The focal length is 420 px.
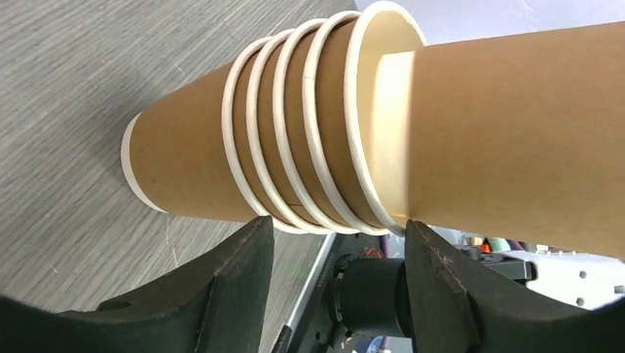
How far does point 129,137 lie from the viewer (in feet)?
0.71

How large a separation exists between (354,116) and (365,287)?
0.23 metres

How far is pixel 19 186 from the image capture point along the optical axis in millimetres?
182

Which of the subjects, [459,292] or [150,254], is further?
[150,254]

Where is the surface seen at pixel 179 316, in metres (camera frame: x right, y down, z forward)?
(-0.020, 0.022, 0.066)

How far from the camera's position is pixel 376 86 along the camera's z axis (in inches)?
5.49

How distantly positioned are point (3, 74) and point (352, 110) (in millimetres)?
152

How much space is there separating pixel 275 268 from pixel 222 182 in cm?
15.1

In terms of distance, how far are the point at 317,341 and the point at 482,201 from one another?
0.771ft

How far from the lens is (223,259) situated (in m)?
0.10

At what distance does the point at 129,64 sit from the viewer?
228 millimetres

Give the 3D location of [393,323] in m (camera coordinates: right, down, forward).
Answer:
(0.062, 0.111, 0.312)

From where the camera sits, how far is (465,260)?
0.328 ft

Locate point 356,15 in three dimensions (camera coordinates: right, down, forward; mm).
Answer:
(16, -57, 148)

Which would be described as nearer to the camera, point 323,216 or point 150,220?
point 323,216

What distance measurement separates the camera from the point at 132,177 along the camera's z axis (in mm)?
215

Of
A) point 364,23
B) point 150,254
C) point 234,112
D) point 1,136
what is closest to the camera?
point 364,23

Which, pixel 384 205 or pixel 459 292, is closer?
pixel 459 292

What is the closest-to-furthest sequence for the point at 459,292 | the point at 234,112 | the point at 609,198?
the point at 459,292, the point at 609,198, the point at 234,112

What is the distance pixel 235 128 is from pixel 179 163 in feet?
0.14

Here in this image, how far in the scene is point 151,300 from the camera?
0.08 meters

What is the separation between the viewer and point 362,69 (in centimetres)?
13.7

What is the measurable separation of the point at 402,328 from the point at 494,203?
21.5cm
